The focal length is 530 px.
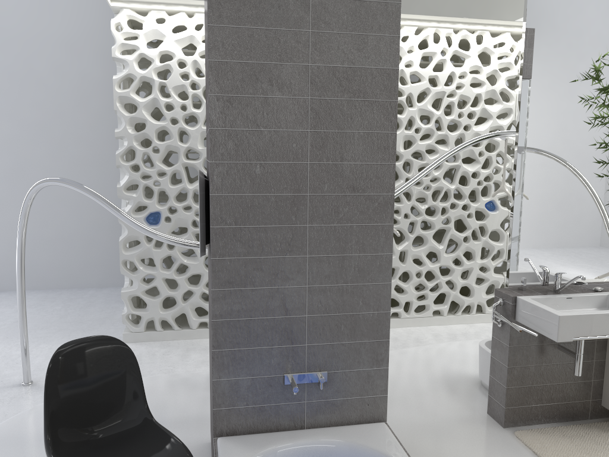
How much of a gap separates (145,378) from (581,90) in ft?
11.7

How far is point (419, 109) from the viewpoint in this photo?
5.39m

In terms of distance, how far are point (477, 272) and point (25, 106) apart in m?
5.88

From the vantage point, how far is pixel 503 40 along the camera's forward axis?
5486 mm

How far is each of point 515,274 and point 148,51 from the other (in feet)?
12.0

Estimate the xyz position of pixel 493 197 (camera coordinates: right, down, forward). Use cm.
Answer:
(204, -33, 568)

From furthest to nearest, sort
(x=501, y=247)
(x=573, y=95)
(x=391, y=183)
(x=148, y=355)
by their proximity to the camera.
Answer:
(x=501, y=247) > (x=148, y=355) > (x=573, y=95) > (x=391, y=183)

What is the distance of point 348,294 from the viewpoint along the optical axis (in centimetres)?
234

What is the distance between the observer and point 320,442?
7.47 feet

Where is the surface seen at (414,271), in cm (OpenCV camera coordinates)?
(117, 45, 561)

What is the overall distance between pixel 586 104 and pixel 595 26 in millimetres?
460

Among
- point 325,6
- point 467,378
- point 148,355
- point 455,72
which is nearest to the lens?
point 325,6

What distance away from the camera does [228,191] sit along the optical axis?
2173 mm

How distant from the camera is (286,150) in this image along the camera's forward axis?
86.5 inches

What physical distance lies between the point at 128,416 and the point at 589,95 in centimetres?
317

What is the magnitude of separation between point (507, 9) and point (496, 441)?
390cm

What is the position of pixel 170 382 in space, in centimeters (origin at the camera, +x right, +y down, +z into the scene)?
(-99, 114, 391)

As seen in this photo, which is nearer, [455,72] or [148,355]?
[148,355]

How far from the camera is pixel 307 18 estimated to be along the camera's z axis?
7.02 ft

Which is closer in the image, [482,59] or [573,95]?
[573,95]

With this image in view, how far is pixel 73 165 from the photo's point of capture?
6925 mm

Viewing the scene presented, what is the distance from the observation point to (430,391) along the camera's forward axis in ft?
12.5

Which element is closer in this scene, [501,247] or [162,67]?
[162,67]
